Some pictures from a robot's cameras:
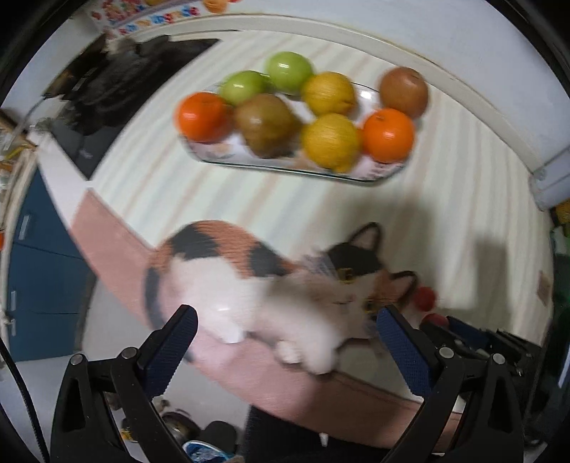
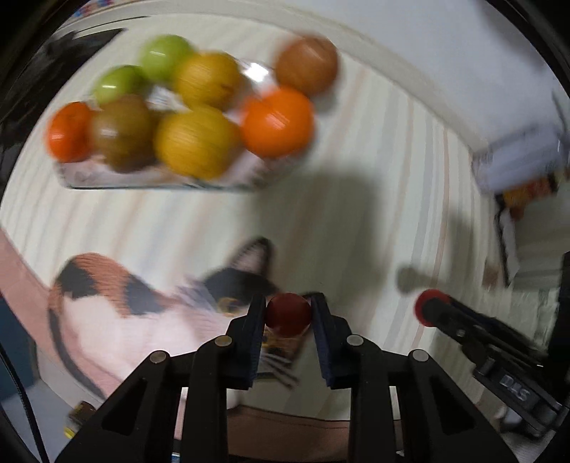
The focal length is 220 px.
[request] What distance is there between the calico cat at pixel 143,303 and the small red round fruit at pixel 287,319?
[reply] Around 0.132 metres
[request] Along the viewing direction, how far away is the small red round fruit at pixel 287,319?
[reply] Around 0.107 metres
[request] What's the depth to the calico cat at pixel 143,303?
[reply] Around 0.153 metres
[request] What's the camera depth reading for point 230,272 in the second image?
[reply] Around 0.173 metres
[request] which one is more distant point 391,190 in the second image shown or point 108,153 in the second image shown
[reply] Point 391,190 in the second image shown
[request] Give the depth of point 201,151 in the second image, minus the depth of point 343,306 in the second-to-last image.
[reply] -0.077 metres
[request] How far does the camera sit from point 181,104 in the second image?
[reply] Around 0.170 metres
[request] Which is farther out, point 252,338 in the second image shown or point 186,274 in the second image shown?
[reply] Point 186,274 in the second image shown
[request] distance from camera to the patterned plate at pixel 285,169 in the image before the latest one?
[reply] Around 0.200 metres
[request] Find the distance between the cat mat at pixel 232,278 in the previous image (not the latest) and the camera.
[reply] Around 0.211 metres
